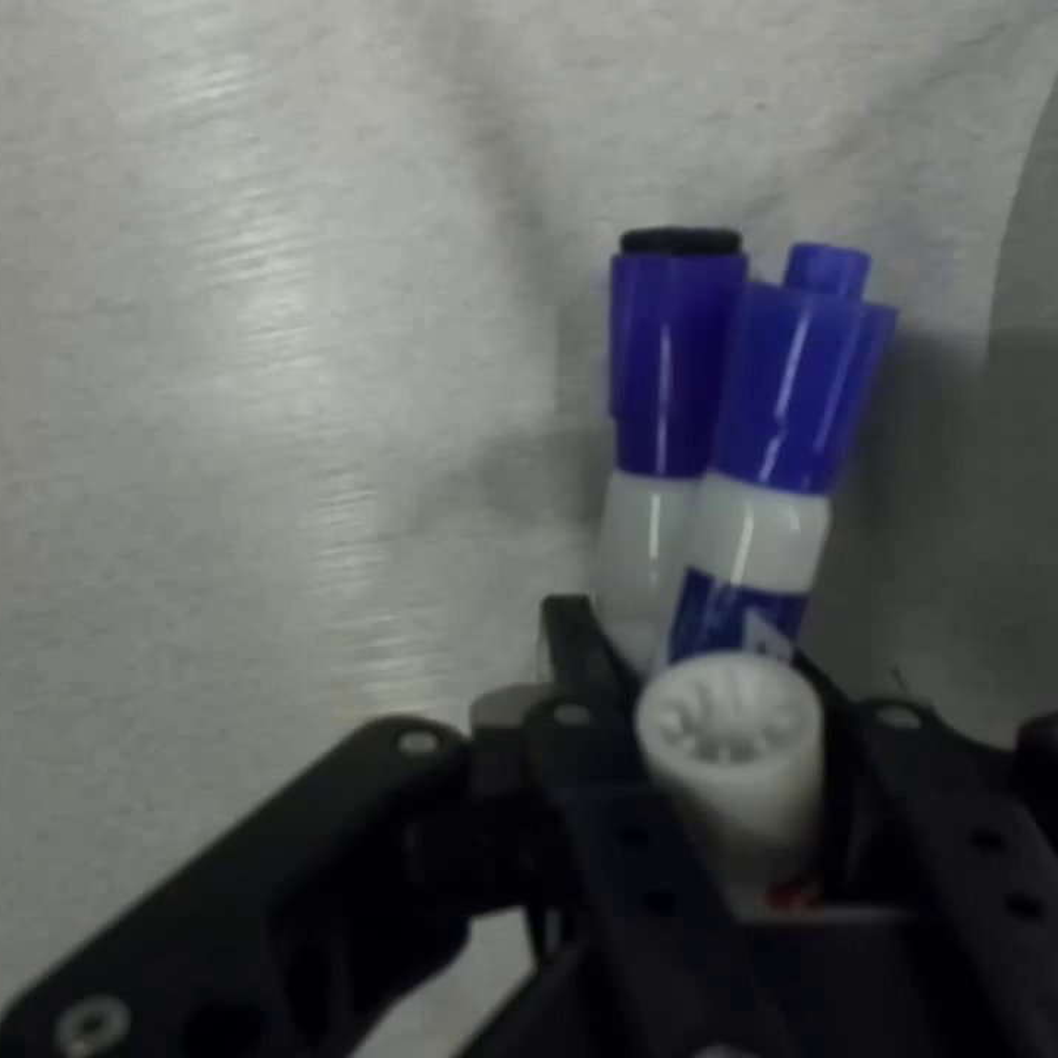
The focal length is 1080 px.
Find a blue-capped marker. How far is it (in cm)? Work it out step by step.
Pixel: (810, 335)
Endpoints: (713, 441), (837, 477)
Span in pixels = √((837 − 713)² + (477 − 441)²) = 129 px
Actual span ≈ 1.6 cm
Depth = focal length × actual span ÷ span in pixels = 1080 × 1.6 ÷ 129 = 13.4 cm
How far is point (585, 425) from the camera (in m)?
0.184
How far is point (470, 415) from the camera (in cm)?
18.5
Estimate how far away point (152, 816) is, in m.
0.229
